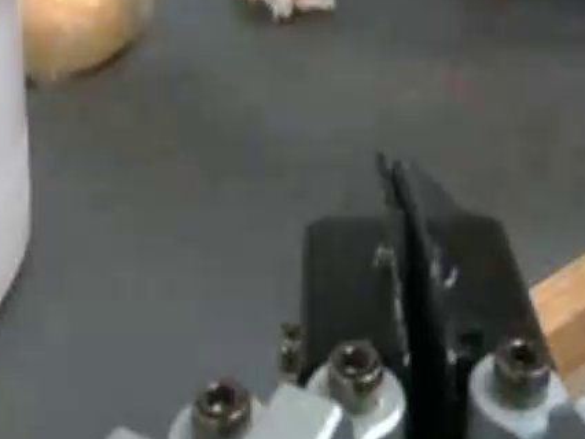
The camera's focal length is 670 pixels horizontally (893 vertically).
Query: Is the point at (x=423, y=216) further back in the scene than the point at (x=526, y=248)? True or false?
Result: false
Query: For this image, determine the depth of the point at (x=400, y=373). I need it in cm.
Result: 9.8 cm
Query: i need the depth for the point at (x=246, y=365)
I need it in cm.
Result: 20.2 cm
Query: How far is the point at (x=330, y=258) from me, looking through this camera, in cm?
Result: 11.5 cm
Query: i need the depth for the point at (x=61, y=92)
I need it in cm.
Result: 35.4 cm
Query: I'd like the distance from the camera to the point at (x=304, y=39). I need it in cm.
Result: 39.5 cm
